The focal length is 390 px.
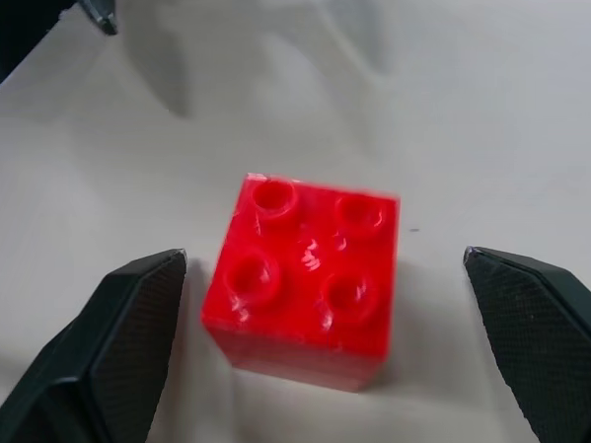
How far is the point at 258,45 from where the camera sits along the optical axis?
0.169 metres

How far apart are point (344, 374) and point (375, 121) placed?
0.314 feet

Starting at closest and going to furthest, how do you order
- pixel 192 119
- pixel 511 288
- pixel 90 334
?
1. pixel 90 334
2. pixel 511 288
3. pixel 192 119

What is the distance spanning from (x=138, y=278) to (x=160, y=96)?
0.329 ft

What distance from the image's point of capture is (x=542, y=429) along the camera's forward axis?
2.75 inches

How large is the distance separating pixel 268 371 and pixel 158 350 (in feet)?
0.093

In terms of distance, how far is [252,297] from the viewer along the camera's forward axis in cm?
7.7

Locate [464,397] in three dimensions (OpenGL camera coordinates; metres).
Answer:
(0.042, -0.043, -0.096)

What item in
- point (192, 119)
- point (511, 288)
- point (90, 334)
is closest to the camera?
point (90, 334)

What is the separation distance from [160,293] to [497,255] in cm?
7.7

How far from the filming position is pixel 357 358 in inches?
3.02

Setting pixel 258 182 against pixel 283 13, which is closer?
pixel 258 182

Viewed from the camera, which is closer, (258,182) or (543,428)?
(543,428)

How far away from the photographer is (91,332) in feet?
0.200

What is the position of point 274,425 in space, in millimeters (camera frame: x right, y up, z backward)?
(-5, -49, -94)

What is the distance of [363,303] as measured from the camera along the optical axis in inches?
3.06

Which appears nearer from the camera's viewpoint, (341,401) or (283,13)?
(341,401)

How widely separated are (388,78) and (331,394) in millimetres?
123

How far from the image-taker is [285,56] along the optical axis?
6.53 inches

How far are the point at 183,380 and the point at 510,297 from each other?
0.079 m

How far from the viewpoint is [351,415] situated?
0.311ft

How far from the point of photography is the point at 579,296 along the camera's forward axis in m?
0.068

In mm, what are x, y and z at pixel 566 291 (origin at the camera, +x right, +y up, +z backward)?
(48, -12, -69)
